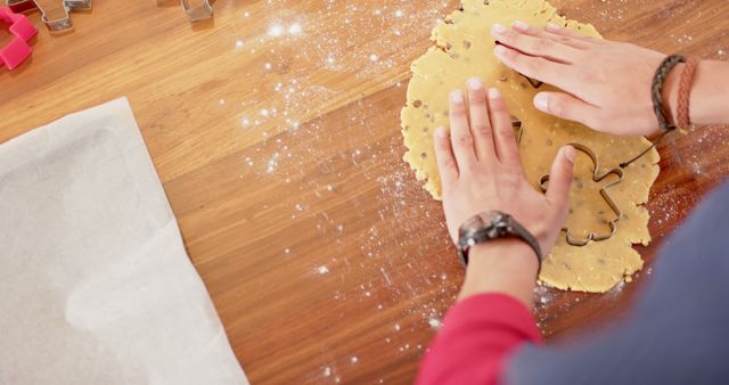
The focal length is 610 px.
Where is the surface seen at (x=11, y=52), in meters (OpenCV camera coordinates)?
(-0.58, -0.23, 1.01)

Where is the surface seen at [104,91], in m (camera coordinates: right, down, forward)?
(-0.43, -0.16, 1.00)

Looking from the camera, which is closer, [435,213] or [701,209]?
[701,209]

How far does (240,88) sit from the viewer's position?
0.99 meters

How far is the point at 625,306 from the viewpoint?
852mm

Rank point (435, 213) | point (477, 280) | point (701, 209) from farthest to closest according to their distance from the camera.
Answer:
1. point (435, 213)
2. point (477, 280)
3. point (701, 209)

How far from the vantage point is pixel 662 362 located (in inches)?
16.6

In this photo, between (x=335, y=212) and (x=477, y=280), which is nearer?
(x=477, y=280)

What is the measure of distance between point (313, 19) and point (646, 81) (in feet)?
1.74

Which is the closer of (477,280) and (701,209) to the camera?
(701,209)

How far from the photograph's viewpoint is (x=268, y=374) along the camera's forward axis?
83 centimetres

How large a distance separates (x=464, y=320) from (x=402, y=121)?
0.38m

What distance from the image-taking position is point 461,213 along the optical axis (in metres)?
0.83

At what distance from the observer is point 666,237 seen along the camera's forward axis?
883 mm

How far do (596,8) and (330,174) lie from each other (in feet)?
1.74

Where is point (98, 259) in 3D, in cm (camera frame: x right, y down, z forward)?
(-39, 10, 91)

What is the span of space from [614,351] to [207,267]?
610 mm

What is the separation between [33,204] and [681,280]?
2.92 feet

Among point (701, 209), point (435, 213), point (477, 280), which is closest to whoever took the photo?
point (701, 209)

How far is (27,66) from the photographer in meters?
1.03

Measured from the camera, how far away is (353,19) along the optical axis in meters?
1.03

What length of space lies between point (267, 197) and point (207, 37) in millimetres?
313

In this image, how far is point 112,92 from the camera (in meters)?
1.00
